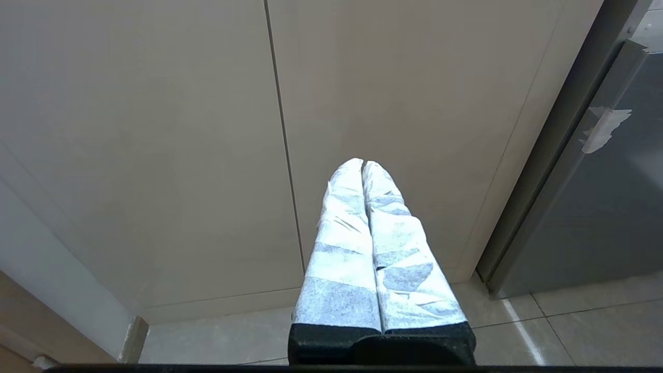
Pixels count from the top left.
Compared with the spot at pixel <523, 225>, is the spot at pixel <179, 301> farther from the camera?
Yes.
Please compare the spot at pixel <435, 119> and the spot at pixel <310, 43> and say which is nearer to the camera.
The spot at pixel <310, 43>.
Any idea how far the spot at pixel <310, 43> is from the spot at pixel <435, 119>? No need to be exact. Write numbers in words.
Twelve inches.
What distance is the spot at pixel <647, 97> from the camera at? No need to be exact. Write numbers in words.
Twenty-four inches.
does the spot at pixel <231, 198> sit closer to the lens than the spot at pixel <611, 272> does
Yes.
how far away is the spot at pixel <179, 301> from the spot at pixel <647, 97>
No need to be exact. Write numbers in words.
Fifty-two inches.
